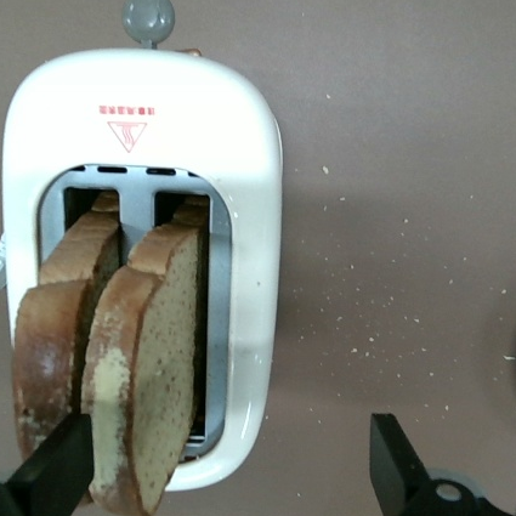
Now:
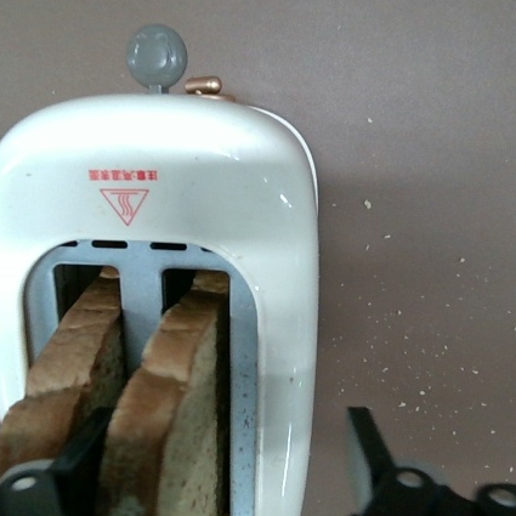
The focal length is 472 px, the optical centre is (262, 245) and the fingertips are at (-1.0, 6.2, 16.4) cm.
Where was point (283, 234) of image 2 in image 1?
[255, 163]
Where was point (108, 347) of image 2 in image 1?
[105, 258]
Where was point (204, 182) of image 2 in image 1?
[192, 118]
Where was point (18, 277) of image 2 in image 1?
[34, 196]
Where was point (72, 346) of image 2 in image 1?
[76, 251]
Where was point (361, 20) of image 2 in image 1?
[321, 8]
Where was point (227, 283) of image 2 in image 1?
[208, 204]
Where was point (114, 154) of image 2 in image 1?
[119, 93]
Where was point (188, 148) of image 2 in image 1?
[179, 90]
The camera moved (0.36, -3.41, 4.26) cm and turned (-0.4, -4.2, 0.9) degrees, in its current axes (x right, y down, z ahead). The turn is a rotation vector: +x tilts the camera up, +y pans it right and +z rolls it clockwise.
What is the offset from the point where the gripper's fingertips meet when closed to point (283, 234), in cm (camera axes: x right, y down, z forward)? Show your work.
Same point in image 1: (255, 163)
Lens distortion: small
With the camera's turn undone = (255, 163) rotated by (0.4, 4.2, -0.9) degrees = (288, 159)
Parallax in y = 159 - 234 = -75 px
Pixels from centre = 159 - 245 = -86 px
Depth = (focal length * move down - pixels from centre * move ahead) / parallax = (472 * (-3.41) - (-86) * 4.26) / (-75) = (-1609.52 - (-366.36)) / (-75) = -1243.16 / (-75) = 16.6 cm
Right of the camera = (x - centre x) * depth / focal length = (283 - 262) * 16.6 / 472 = 0.7 cm
Down from the camera = (y - centre y) * depth / focal length = (234 - 245) * 16.6 / 472 = -0.4 cm
From the fingertips = (right, down, depth) - fingertips = (0.7, -0.4, 16.6) - (-1.0, 6.2, 16.4) = (1.7, -6.6, 0.2) cm
Is that point where the fingertips would close? no
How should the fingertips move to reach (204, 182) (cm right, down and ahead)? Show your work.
Same point in image 1: (192, 118)
Lens distortion: small
With the camera's turn undone = (192, 118) rotated by (0.4, 4.2, -0.9) degrees = (225, 116)
Parallax in y = 116 - 182 = -66 px
Pixels from centre = 116 - 245 = -129 px
Depth = (focal length * move down - pixels from centre * move ahead) / parallax = (472 * (-3.41) - (-129) * 4.26) / (-66) = (-1609.52 - (-549.54)) / (-66) = -1059.98 / (-66) = 16.1 cm
Right of the camera = (x - centre x) * depth / focal length = (204 - 262) * 16.1 / 472 = -2.0 cm
Down from the camera = (y - centre y) * depth / focal length = (182 - 245) * 16.1 / 472 = -2.1 cm
From the fingertips = (right, down, depth) - fingertips = (-2.0, -2.1, 16.1) - (-1.0, 6.2, 16.4) = (-1.0, -8.3, -0.3) cm
Is that point where the fingertips would close? no
